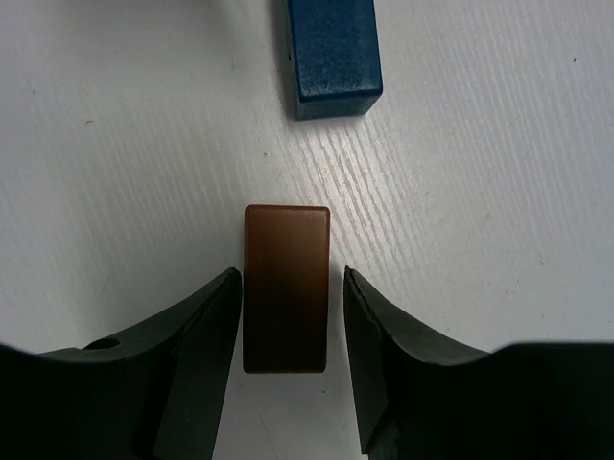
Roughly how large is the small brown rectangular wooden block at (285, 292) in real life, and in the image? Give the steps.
Real span ≈ 5.9 cm
Endpoints: (284, 371), (287, 206)
Span in the image = sqrt((287 - 284)^2 + (371 - 206)^2) = 165 px
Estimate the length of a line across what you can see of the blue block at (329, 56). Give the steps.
Real span ≈ 3.0 cm
Endpoints: (292, 60), (378, 53)
Span in the image = sqrt((378 - 292)^2 + (60 - 53)^2) = 86 px
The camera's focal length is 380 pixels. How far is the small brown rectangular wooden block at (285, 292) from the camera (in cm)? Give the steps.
Depth = focal length * real span / span in the image = 380 * 5.9 / 165 = 13.6 cm
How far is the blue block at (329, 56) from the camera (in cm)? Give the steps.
Depth = focal length * real span / span in the image = 380 * 3.0 / 86 = 13.3 cm
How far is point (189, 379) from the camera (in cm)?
8.6
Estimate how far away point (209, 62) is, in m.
0.15
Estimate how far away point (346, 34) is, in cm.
12.8
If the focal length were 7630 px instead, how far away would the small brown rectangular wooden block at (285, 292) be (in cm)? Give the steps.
Depth = focal length * real span / span in the image = 7630 * 5.9 / 165 = 272.8 cm
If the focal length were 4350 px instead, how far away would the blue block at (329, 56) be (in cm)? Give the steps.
Depth = focal length * real span / span in the image = 4350 * 3.0 / 86 = 151.7 cm
